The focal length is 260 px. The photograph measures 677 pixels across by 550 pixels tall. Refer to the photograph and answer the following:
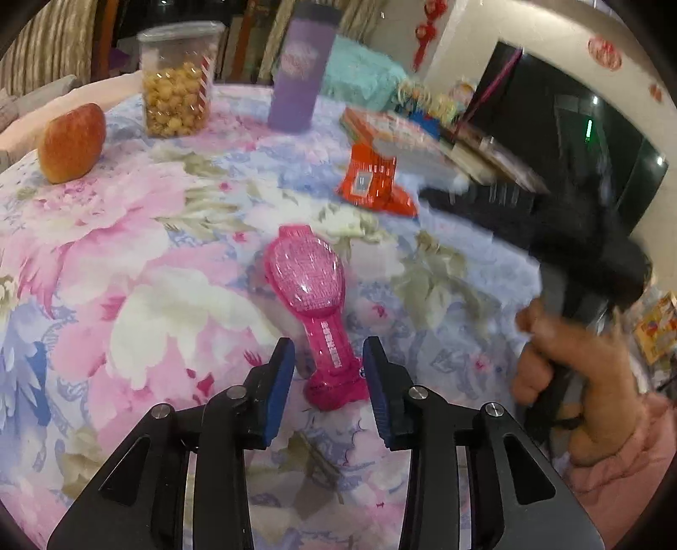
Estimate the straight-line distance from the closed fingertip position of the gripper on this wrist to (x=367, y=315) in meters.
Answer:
0.03

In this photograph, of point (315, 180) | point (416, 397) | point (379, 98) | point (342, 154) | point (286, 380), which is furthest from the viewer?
point (379, 98)

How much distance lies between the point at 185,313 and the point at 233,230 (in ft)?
0.21

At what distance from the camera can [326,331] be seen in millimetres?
124

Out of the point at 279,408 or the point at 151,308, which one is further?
the point at 151,308

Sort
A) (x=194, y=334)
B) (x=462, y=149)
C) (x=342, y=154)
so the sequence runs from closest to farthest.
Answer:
(x=194, y=334), (x=342, y=154), (x=462, y=149)

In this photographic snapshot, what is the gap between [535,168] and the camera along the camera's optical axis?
3.143 feet

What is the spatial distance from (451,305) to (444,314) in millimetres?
12

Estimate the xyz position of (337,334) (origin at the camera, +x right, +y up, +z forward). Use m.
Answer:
(0.006, -0.027, 0.125)

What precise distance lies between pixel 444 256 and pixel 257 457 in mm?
200

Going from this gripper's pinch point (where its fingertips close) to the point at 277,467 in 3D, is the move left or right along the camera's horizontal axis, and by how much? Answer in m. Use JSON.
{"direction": "left", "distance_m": 0.020}

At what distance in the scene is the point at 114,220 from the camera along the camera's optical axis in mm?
139

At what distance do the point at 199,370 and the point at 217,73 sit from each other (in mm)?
3643

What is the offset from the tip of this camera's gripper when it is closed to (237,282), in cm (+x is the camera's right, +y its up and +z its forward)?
(-4.9, 3.3, 0.9)

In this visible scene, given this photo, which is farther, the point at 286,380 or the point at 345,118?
the point at 345,118

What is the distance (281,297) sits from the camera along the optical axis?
0.13 metres

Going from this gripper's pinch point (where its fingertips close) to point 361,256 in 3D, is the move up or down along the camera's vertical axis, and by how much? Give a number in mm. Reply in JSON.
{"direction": "up", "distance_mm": 50}

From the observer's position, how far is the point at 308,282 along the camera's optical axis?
12.8 cm

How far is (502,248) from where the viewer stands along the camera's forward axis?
0.26m

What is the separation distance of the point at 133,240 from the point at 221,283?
2.85 inches

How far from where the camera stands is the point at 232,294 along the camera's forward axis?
0.14 meters

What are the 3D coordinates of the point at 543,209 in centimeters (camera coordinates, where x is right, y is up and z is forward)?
(10.3, 3.3, 8.8)

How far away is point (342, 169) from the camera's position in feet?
0.89

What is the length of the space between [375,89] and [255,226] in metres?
1.82

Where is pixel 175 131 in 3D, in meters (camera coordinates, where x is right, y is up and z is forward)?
(-0.181, 0.177, 0.240)

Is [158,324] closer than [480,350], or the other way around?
[158,324]

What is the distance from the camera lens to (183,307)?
0.12 metres
